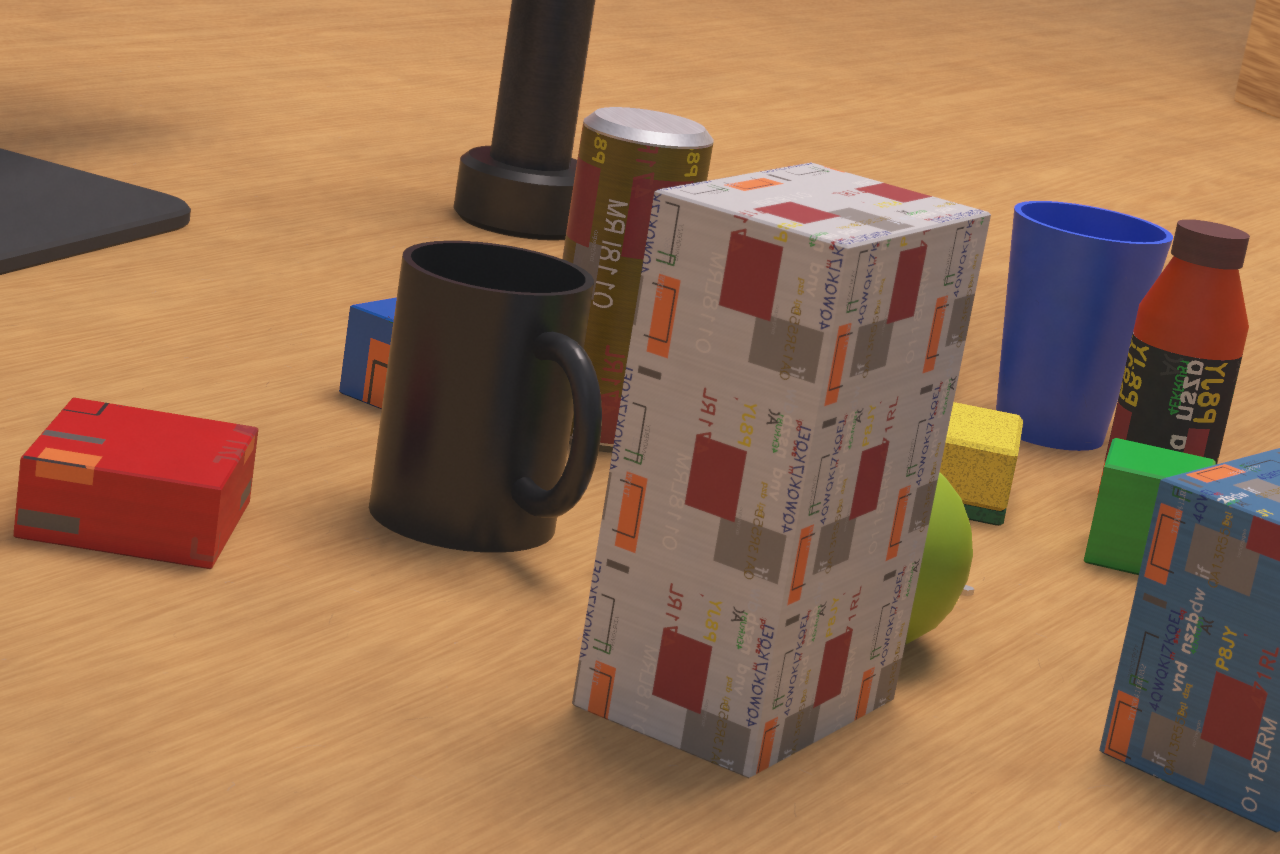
Q1. What is the distance between the box @ (x=136, y=483) and the cup @ (x=1072, y=317), measured point to point?
A. 72.8 centimeters
B. 46.1 centimeters
C. 29.1 centimeters
A1. B

Q2. What is the distance between point (x=976, y=564) and the bottle @ (x=1187, y=345), measured point to point?
A. 52.5 centimeters
B. 27.5 centimeters
C. 14.4 centimeters
D. 7.5 centimeters
A2. C

Q3. What is the distance between point (x=1057, y=300) and point (x=1027, y=434), measured point to point?
A. 6.5 centimeters
B. 10.5 centimeters
C. 16.7 centimeters
D. 4.1 centimeters
A3. A

Q4. What is the distance between point (x=927, y=448) and point (x=362, y=400), measured point to point?
A. 16.1 centimeters
B. 32.9 centimeters
C. 3.9 centimeters
D. 7.9 centimeters
A4. B

Q5. What is the distance between point (x=245, y=832) and point (x=1232, y=430), measured point to point?
A. 33.9 centimeters
B. 68.4 centimeters
C. 138.0 centimeters
D. 16.8 centimeters
A5. B

Q6. Give the depth of point (x=245, y=832) relative to the camera.
A. 72.1 centimeters
B. 43.5 centimeters
A6. A

